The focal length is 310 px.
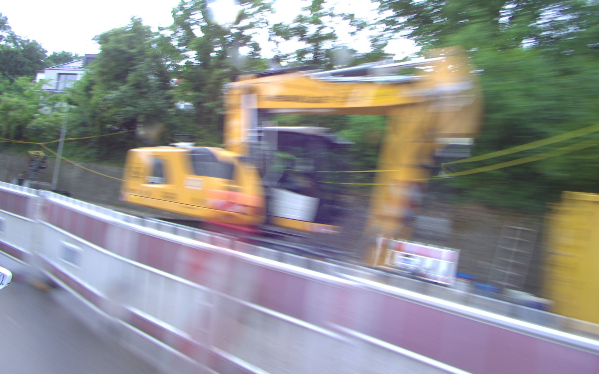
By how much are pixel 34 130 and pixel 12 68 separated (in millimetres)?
50676

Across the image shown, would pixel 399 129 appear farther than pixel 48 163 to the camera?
No

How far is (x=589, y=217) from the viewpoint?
4944 mm

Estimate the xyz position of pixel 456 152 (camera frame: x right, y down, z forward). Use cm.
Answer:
(185, -49, 366)

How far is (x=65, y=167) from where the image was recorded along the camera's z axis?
17.0 metres

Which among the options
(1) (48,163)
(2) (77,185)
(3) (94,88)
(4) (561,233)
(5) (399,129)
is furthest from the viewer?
(1) (48,163)

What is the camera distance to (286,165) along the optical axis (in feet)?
21.6

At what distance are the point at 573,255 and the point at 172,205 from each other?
6.61m

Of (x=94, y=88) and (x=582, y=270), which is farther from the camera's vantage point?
(x=94, y=88)

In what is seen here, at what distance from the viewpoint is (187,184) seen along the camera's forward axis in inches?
197

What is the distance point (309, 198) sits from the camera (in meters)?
5.47

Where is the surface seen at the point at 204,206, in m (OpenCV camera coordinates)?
(-1.48, 0.17, 4.69)

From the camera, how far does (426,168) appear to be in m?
3.85

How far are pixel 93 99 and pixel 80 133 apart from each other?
2.22 meters

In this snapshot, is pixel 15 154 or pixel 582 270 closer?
pixel 582 270

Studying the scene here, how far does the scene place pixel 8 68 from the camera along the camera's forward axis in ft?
174

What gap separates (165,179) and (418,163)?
4226 millimetres

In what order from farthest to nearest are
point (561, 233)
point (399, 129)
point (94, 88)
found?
point (94, 88)
point (561, 233)
point (399, 129)

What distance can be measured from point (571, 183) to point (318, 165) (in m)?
6.14

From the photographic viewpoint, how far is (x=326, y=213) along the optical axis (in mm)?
6248

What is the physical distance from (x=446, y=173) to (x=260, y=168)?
10.2 feet

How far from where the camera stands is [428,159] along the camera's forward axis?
12.6 feet

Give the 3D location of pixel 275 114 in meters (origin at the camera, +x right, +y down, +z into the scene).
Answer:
(-0.48, -1.44, 5.72)
